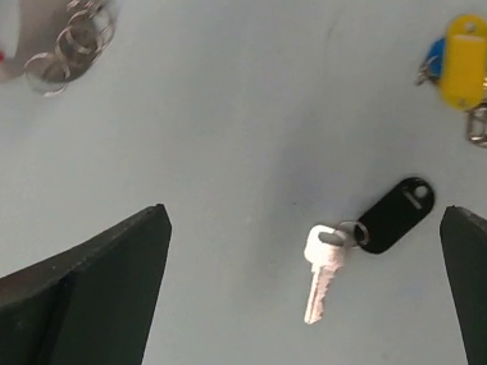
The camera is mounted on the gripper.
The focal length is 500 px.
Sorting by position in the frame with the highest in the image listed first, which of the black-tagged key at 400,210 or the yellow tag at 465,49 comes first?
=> the yellow tag
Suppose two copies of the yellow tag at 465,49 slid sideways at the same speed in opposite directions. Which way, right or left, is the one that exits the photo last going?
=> left
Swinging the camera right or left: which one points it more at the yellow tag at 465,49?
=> right
